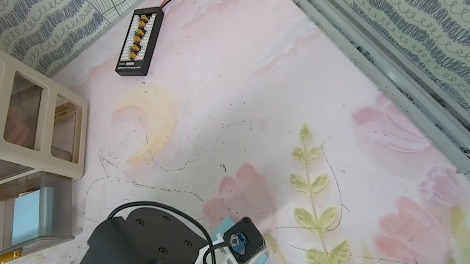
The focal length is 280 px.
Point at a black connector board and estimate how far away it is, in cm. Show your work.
Pixel: (137, 49)
Edges: (130, 75), (150, 8)
Size in pixels = sqrt((150 - 130)**2 + (75 - 8)**2) = 70 px
Actual size ~ 14.6 cm
Distance from the camera = focal length * actual size / size in pixels = 280 * 14.6 / 70 = 58.4 cm
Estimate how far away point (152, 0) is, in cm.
61.6
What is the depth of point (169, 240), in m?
0.205
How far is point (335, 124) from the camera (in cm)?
39.4
